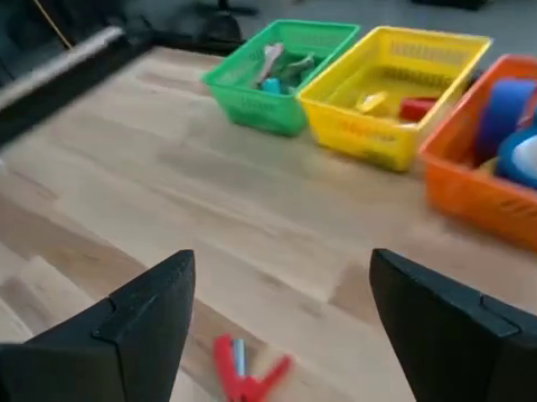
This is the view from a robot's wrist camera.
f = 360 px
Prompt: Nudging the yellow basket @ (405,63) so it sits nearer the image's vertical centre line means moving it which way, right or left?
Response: Left.

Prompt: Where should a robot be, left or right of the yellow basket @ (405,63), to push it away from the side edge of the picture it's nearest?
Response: Right.

